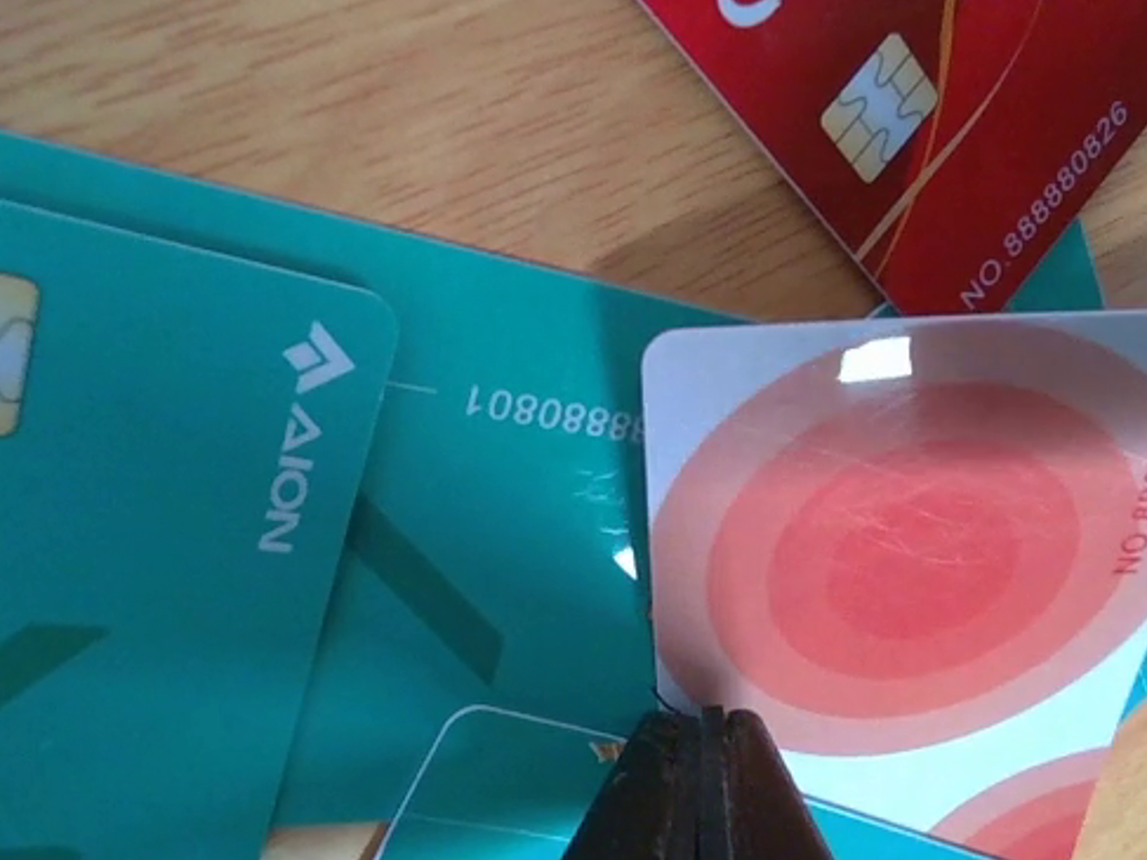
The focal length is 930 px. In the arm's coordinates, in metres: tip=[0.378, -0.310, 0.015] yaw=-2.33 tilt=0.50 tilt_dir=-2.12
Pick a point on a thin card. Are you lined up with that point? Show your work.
Thin card: pixel (926, 521)
Where the gripper would land: (681, 738)
Gap right in the picture ≈ 0.020 m
Gap up in the picture ≈ 0.027 m
Picture right, in the arm's axes = (cos(yaw), sin(yaw)) = (cos(-2.33), sin(-2.33)) = (-0.688, -0.725)
Picture up, in the arm's axes = (-sin(yaw), cos(yaw)) = (0.725, -0.688)
Move = gap right × picture right + gap up × picture up = 0.020 × (-0.688, -0.725) + 0.027 × (0.725, -0.688) = (0.006, -0.033) m
New position = tip + move = (0.378, -0.310) + (0.006, -0.033) = (0.384, -0.343) m
Distance to move = √(0.006² + (-0.033)²) = 0.034 m
Lined up (within 0.02 m)? 0.034 ≥ 0.02, so no
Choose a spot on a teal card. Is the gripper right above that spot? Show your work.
Teal card: pixel (163, 406)
Where the gripper would land: (681, 738)
Gap right in the picture ≈ -0.041 m
Gap up in the picture ≈ 0.045 m
Picture right, in the arm's axes = (cos(yaw), sin(yaw)) = (cos(-2.33), sin(-2.33)) = (-0.688, -0.725)
Picture up, in the arm's axes = (-sin(yaw), cos(yaw)) = (0.725, -0.688)
Move = gap right × picture right + gap up × picture up = -0.041 × (-0.688, -0.725) + 0.045 × (0.725, -0.688) = (0.061, -0.001) m
New position = tip + move = (0.378, -0.310) + (0.061, -0.001) = (0.439, -0.311) m
Distance to move = √(0.061² + (-0.001)²) = 0.061 m
Lined up (within 0.02 m)? 0.061 ≥ 0.02, so no
